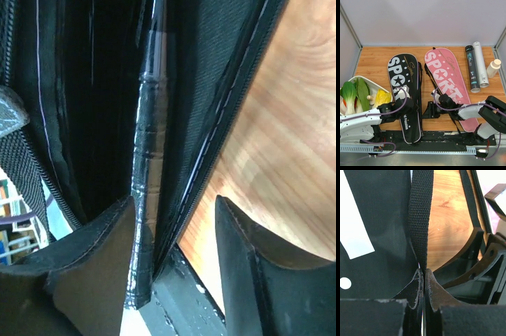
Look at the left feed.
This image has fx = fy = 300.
How far does the arm still need to advance before the fingertips are even with the black wrapped racket handle @ x=149, y=154? -> approximately 0.018m
Tell me the sideways offset of the black wrapped racket handle @ x=149, y=154 relative to the end effector. -> 0.007m to the left
